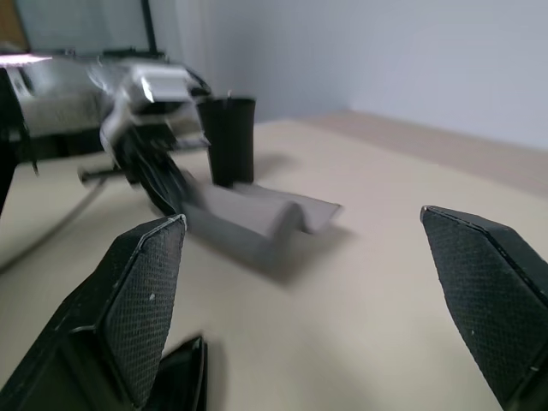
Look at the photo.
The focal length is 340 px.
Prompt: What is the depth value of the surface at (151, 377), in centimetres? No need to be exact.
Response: around 7 centimetres

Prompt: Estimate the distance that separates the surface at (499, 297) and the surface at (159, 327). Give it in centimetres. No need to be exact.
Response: around 7 centimetres

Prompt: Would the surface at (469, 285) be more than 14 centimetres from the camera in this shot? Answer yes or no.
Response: no

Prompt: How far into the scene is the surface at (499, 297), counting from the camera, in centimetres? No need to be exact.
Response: around 7 centimetres

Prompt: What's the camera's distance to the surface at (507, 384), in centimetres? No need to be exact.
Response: around 6 centimetres

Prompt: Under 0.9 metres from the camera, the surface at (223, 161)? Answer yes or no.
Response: yes

